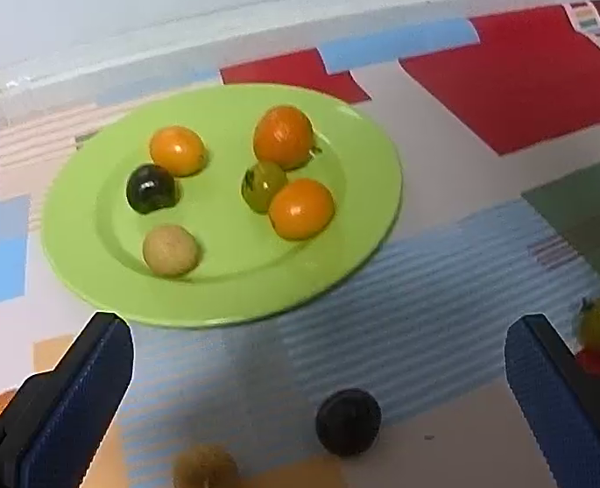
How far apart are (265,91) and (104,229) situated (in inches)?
6.26

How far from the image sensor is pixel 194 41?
40.9 centimetres

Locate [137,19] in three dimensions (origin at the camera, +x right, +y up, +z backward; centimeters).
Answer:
(-13.2, 17.5, -38.9)

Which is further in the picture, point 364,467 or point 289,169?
point 289,169

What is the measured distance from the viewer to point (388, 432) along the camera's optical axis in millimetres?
214

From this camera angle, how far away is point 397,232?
0.975 ft

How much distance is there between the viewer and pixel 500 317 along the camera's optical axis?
9.82 inches

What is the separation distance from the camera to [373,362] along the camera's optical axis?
240 mm

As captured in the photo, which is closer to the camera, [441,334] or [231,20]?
[441,334]

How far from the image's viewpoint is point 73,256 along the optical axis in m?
0.278

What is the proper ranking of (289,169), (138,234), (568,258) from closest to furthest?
(568,258) < (138,234) < (289,169)

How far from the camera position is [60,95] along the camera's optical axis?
392 millimetres

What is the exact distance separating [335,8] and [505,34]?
0.167m

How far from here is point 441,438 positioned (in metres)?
0.209

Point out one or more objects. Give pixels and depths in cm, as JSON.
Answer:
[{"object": "tan fruit", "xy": [205, 474], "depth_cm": 18.4}, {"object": "green plate", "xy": [80, 247], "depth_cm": 28.5}, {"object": "dark fruit", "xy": [347, 421], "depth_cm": 19.8}]

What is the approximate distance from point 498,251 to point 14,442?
260 millimetres

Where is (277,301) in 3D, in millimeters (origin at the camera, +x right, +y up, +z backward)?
(-11, -27, -247)

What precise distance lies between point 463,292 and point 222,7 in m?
0.298
